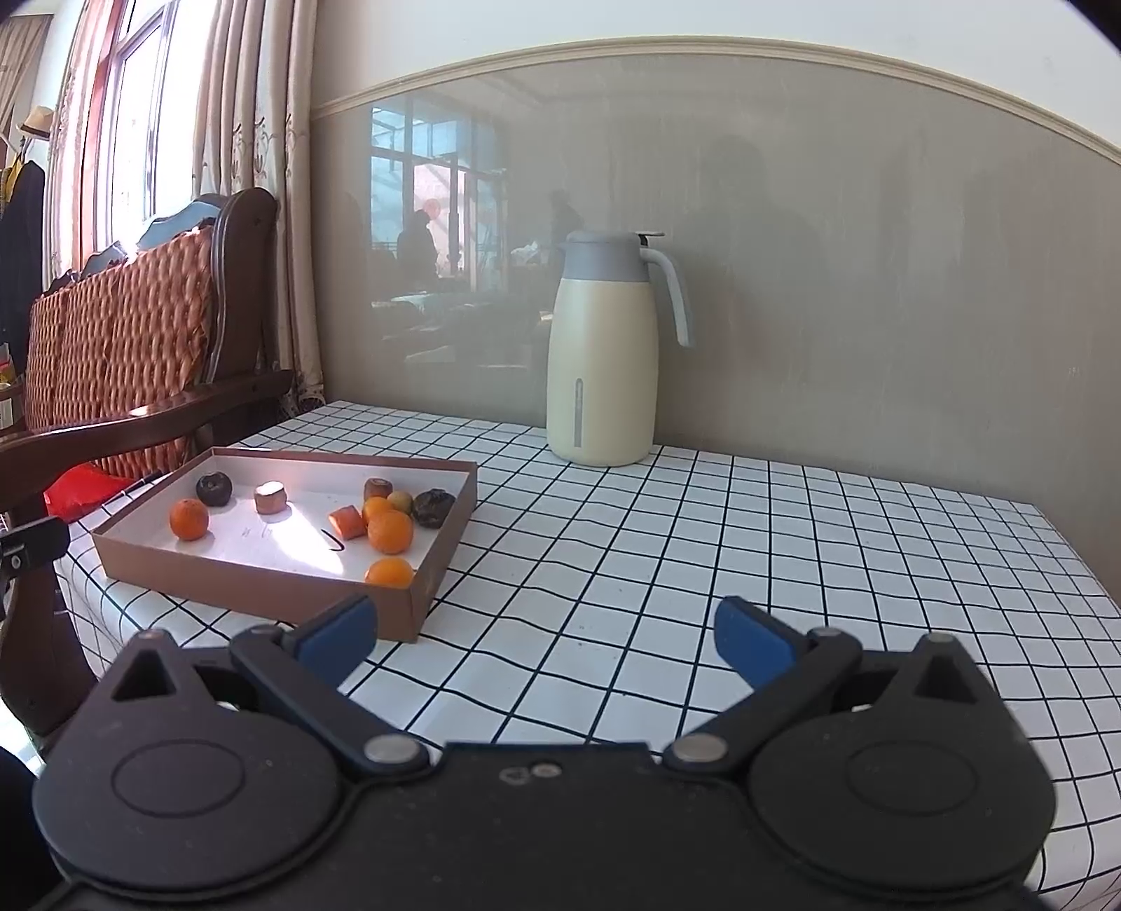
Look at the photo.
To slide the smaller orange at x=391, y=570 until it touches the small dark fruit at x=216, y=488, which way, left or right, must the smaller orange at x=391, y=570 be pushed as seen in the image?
left
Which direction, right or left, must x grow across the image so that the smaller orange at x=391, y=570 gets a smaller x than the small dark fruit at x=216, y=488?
left
